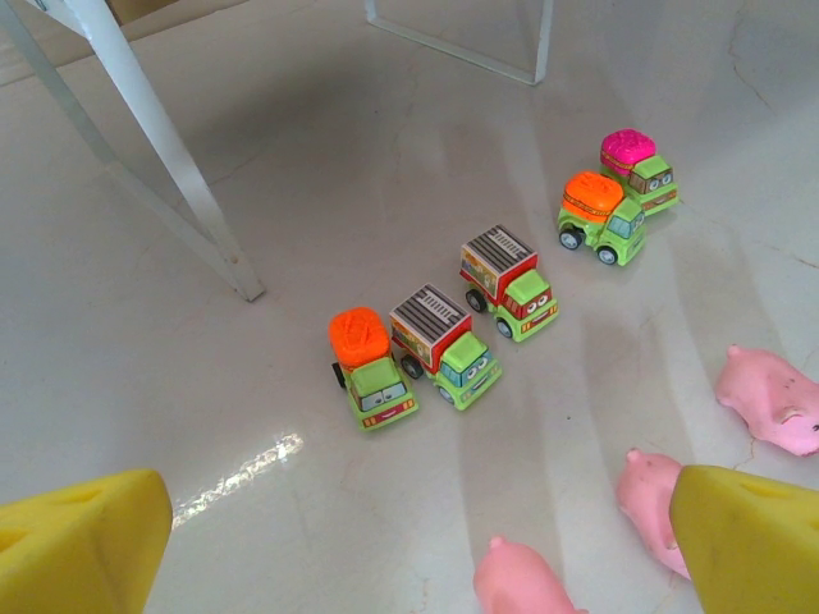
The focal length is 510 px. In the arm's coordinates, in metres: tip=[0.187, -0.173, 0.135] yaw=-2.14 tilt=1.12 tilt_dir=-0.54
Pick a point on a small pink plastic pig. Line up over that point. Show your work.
Small pink plastic pig: at (769, 393)
Spot straight below the gripper: (444, 601)
Error right in the image ≈ 0.139 m
Error up in the image ≈ 0.067 m
Image right, in the arm's axes = (cos(yaw), sin(yaw)) = (cos(-2.14), sin(-2.14)) = (-0.539, -0.842)
Image up, in the arm's axes = (-sin(yaw), cos(yaw)) = (0.842, -0.539)
Move = error right × image right + error up × image up = 0.139 × (-0.539, -0.842) + 0.067 × (0.842, -0.539) = (-0.019, -0.153) m
Target = tip + move = (0.187, -0.173) + (-0.019, -0.153) = (0.168, -0.326) m
Distance to move = √((-0.019)² + (-0.153)²) = 0.154 m
Lined up before the move (within 0.02 m)? 0.154 ≥ 0.02, so no
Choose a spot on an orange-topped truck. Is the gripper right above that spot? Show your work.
Orange-topped truck: at (602, 218)
Spot straight below the gripper: (444, 601)
Error right in the image ≈ 0.094 m
Error up in the image ≈ 0.174 m
Image right, in the arm's axes = (cos(yaw), sin(yaw)) = (cos(-2.14), sin(-2.14)) = (-0.539, -0.842)
Image up, in the arm's axes = (-sin(yaw), cos(yaw)) = (0.842, -0.539)
Move = error right × image right + error up × image up = 0.094 × (-0.539, -0.842) + 0.174 × (0.842, -0.539) = (0.096, -0.173) m
Target = tip + move = (0.187, -0.173) + (0.096, -0.173) = (0.283, -0.346) m
Distance to move = √(0.096² + (-0.173)²) = 0.198 m
Lined up (within 0.02 m)? 0.198 ≥ 0.02, so no
